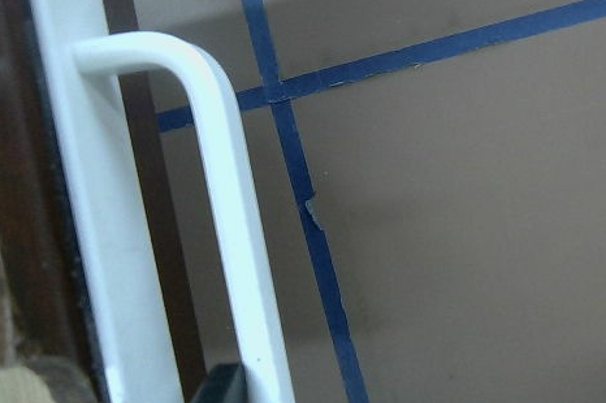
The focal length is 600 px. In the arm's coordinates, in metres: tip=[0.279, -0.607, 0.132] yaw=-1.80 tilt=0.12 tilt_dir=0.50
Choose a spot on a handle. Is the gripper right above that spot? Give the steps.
Handle: pixel (83, 57)
Where the gripper would land: (432, 268)
Offset right in the image ~ -0.076 m
Offset up in the image ~ 0.082 m
Image right, in the arm's axes = (cos(yaw), sin(yaw)) = (cos(-1.80), sin(-1.80)) = (-0.227, -0.974)
Image up, in the arm's axes = (-sin(yaw), cos(yaw)) = (0.974, -0.227)
Move = offset right * image right + offset up * image up = -0.076 * (-0.227, -0.974) + 0.082 * (0.974, -0.227) = (0.097, 0.055) m
Target = tip + move = (0.279, -0.607) + (0.097, 0.055) = (0.376, -0.552) m
Distance to move = sqrt(0.097**2 + 0.055**2) = 0.112 m
Lined up (within 0.02 m)? 0.112 >= 0.02, so no
